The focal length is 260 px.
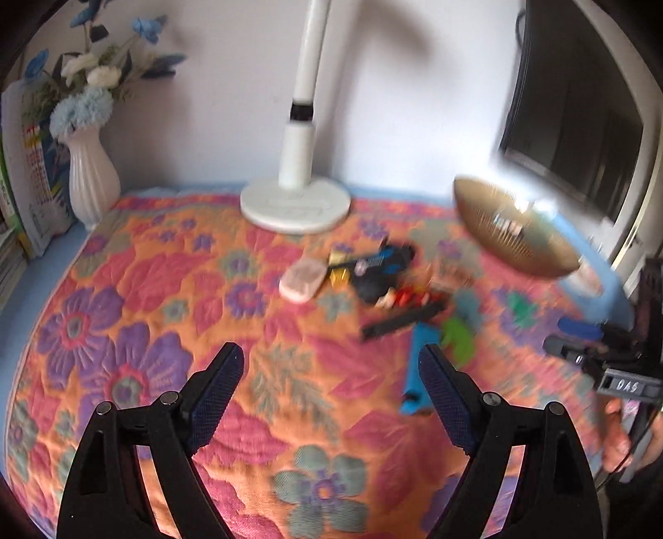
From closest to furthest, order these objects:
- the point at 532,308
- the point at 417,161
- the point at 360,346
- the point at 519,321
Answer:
the point at 360,346 → the point at 519,321 → the point at 532,308 → the point at 417,161

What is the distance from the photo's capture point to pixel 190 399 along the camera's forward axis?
0.07 meters

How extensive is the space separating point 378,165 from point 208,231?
0.33 metres

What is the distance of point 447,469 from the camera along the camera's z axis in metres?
0.12

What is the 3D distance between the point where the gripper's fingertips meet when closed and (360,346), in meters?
0.08

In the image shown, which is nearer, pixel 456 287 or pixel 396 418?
pixel 396 418

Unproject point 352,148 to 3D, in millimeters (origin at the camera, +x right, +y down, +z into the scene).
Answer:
(44, -233, 418)

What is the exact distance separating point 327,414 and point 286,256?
0.17 metres

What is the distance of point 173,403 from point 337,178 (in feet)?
1.50

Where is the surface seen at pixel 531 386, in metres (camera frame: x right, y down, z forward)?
(0.202, 0.108, 0.176)

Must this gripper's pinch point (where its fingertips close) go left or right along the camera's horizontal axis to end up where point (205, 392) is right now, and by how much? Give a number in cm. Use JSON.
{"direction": "left", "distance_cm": 4.0}

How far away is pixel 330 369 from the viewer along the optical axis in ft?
0.59

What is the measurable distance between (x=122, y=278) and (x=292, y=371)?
0.656 ft

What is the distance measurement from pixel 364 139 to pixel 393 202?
131mm

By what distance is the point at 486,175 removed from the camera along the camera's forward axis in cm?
48.0

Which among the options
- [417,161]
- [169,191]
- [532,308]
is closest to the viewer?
[532,308]

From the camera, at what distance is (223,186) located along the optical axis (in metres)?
0.38

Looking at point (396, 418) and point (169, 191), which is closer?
point (396, 418)

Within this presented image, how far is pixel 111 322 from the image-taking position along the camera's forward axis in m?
0.16

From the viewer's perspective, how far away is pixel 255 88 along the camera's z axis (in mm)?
313

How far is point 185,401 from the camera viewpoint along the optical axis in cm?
6.5

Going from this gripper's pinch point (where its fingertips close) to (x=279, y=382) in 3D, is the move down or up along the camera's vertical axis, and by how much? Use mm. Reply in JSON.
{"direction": "down", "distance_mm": 39}

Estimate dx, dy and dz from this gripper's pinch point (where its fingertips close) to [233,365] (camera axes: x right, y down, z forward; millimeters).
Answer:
(-39, 2, -34)

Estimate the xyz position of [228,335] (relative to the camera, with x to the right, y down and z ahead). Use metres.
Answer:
(-0.079, 0.046, 0.187)

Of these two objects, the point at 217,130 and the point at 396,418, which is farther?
the point at 217,130

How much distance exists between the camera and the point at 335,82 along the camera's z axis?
0.33 meters

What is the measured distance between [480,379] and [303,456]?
161mm
